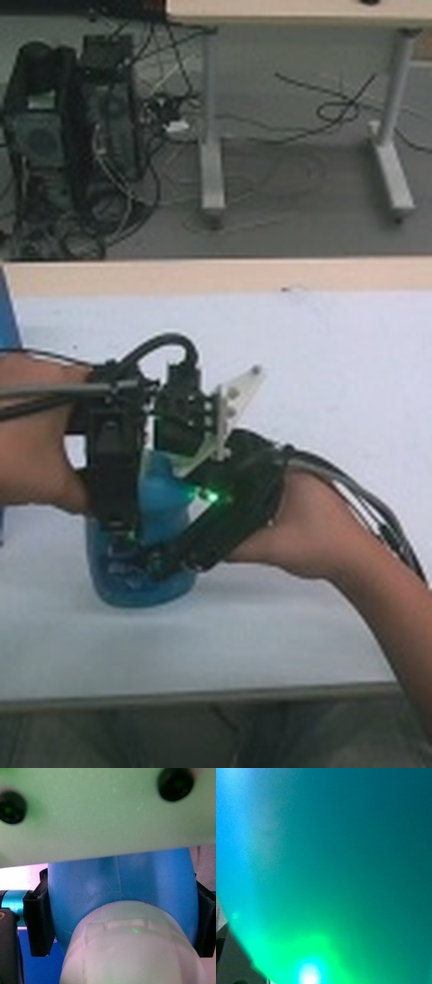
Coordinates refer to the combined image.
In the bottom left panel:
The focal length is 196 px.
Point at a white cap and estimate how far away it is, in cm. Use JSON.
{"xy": [128, 947], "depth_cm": 5.3}
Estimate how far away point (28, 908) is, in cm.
8.0
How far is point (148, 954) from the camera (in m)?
0.052
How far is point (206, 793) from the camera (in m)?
0.049
